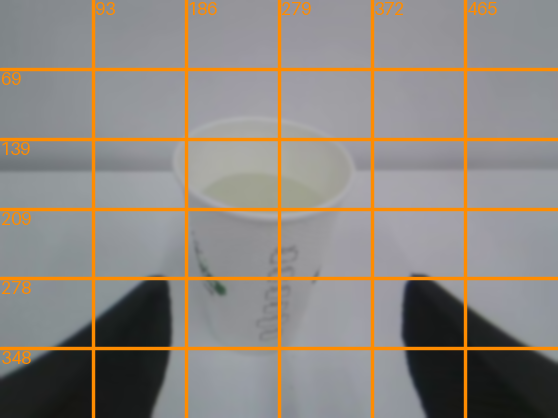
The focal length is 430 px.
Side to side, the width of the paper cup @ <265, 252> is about 6.9 cm.
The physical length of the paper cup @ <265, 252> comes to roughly 11.7 cm.
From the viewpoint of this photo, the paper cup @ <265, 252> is 17.7 cm away.
